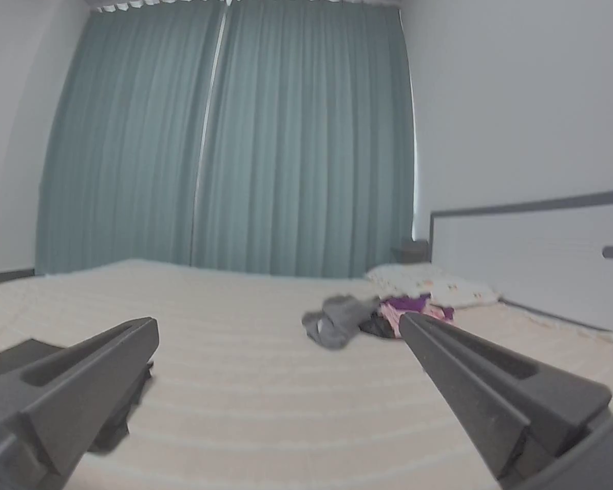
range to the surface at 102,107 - 1.72m
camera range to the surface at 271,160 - 1.91m
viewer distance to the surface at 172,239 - 1.89m
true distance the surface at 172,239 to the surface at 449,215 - 1.94m
